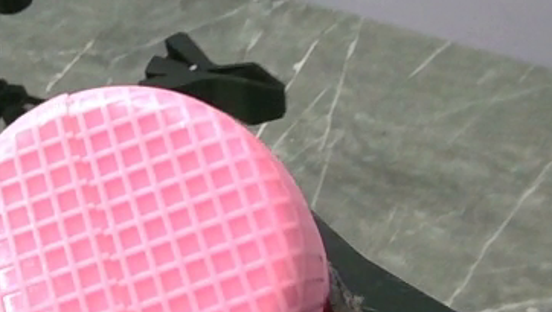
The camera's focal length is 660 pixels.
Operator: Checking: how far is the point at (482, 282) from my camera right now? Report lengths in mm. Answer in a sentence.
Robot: The camera sees the point at (482, 282) at a depth of 528mm.
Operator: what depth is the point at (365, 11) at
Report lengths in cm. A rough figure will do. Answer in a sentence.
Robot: The z-distance from the camera to the point at (365, 11) is 71cm.
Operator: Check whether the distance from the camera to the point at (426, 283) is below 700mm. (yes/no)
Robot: yes
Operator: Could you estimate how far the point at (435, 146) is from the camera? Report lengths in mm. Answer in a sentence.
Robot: Looking through the camera, the point at (435, 146) is about 605mm away.
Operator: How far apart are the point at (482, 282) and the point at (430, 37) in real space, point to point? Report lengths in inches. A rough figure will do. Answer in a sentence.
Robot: The point at (430, 37) lies at a distance from the point at (482, 282) of about 11in.
